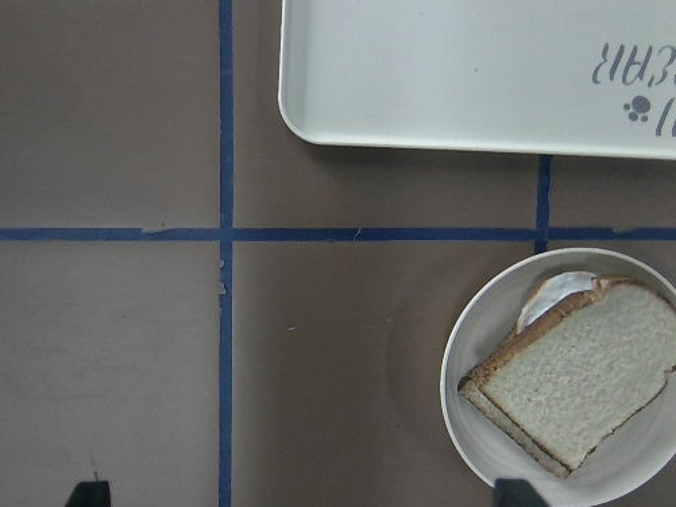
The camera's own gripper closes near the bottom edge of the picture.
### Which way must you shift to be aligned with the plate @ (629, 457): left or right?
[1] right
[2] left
1

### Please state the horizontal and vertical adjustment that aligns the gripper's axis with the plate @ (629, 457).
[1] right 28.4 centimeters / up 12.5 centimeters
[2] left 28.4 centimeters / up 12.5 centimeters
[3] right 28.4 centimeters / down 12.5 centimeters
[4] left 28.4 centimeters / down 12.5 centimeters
3

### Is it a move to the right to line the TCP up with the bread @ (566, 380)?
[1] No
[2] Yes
2

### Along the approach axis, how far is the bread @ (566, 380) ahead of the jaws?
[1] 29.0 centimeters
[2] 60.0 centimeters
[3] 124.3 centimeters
1

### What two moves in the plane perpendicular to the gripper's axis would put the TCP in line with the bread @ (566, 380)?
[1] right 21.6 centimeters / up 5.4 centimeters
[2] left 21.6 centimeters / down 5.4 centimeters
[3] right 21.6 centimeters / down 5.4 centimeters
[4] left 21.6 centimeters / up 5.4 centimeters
3

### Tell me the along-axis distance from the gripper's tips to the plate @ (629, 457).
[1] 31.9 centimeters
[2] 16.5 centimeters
1

